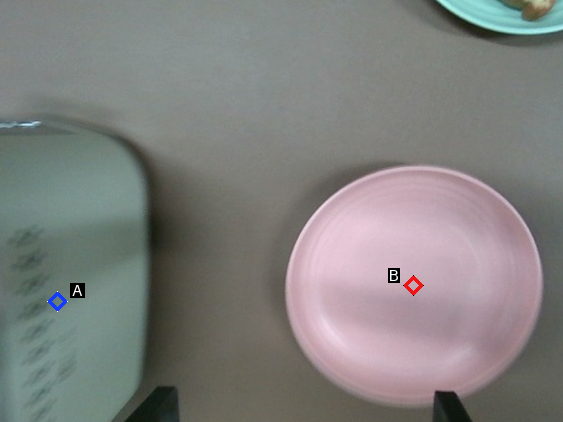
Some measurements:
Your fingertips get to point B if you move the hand 7.6 cm right, 1.6 cm up and 19.9 cm forward.
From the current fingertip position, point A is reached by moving 14.6 cm left, 2.6 cm up and 8.0 cm forward.
